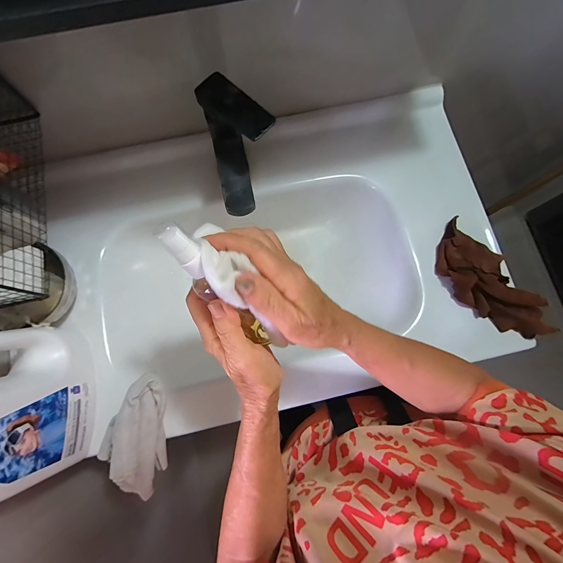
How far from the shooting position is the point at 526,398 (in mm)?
270

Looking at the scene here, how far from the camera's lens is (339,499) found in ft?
0.882

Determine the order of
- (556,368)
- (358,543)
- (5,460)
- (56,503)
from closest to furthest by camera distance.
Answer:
1. (358,543)
2. (5,460)
3. (56,503)
4. (556,368)

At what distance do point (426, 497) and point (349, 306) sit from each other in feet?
1.177

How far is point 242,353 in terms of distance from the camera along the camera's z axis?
0.768ft

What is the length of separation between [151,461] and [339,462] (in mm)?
254

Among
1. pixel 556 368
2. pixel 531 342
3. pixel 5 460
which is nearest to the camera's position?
pixel 5 460

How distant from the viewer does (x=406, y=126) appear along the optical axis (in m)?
0.512

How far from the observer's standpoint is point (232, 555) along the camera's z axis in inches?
10.58

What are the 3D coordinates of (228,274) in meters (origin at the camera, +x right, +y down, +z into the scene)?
(-0.039, -0.005, 0.215)

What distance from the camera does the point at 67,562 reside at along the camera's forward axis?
0.494 m

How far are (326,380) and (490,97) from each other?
1206 millimetres

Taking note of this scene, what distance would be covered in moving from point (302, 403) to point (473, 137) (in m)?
1.322

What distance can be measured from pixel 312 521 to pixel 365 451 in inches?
3.34

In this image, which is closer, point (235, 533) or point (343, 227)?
point (235, 533)

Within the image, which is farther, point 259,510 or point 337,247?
point 337,247

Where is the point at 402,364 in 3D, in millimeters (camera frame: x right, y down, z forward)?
(115, 79, 282)

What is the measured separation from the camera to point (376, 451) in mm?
303

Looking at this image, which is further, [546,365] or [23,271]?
[546,365]

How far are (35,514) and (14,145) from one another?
559 millimetres

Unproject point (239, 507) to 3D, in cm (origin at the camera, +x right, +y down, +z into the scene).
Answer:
(-3.8, 20.6, 26.9)

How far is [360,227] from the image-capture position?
525mm

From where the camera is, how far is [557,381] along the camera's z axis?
3.695ft
